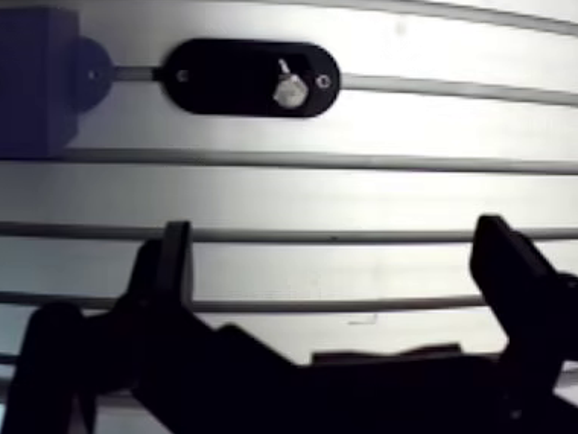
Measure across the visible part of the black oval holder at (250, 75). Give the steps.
Real span: about 4.5 cm
Edges: (245, 116), (248, 40)
Span in the image = sqrt((248 - 245)^2 + (116 - 40)^2) = 76 px
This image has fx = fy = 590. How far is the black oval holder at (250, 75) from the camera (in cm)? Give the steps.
Distance = focal length * real span / span in the image = 590 * 4.5 / 76 = 34.9 cm
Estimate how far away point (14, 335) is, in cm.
37.6
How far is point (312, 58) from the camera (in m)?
0.339
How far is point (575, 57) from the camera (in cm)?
35.5
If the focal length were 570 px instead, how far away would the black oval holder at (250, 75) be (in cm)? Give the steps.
Distance = focal length * real span / span in the image = 570 * 4.5 / 76 = 33.8 cm
